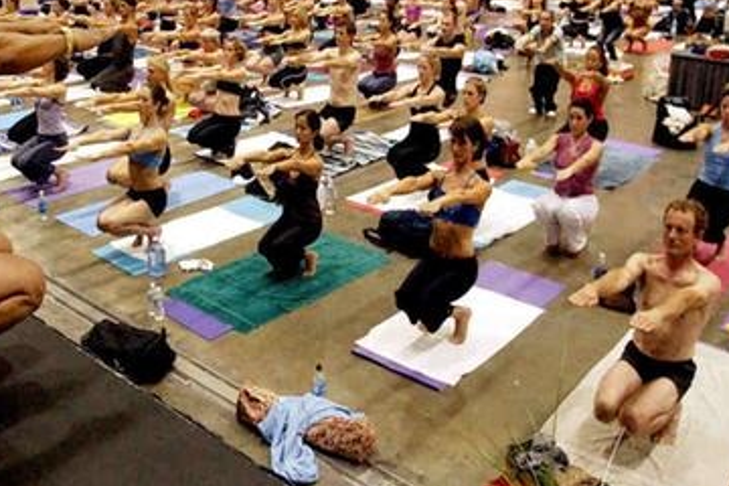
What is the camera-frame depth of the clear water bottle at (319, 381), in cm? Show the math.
Opposite edges: (321, 363), (315, 396)
True size across the view ~ 16.8 cm
Size in pixels = sqrt((321 - 315)**2 + (396 - 363)**2) = 34 px
Focal length ~ 880 px
Depth = focal length * true size / size in pixels = 880 * 16.8 / 34 = 434.8 cm
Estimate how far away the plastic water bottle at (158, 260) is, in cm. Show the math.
Opposite edges: (155, 237), (157, 279)
True size across the view ~ 28.3 cm
Size in pixels = sqrt((157 - 155)**2 + (279 - 237)**2) = 42 px
Depth = focal length * true size / size in pixels = 880 * 28.3 / 42 = 593.0 cm
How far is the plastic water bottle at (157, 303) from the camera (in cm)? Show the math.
Opposite edges: (156, 280), (158, 326)
True size across the view ~ 28.0 cm
Size in pixels = sqrt((158 - 156)**2 + (326 - 280)**2) = 46 px
Depth = focal length * true size / size in pixels = 880 * 28.0 / 46 = 535.7 cm
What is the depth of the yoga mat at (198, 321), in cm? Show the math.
Opposite edges: (166, 301), (229, 332)
True size across the view ~ 42.3 cm
Size in pixels = sqrt((229 - 166)**2 + (332 - 301)**2) = 70 px
Depth = focal length * true size / size in pixels = 880 * 42.3 / 70 = 531.8 cm
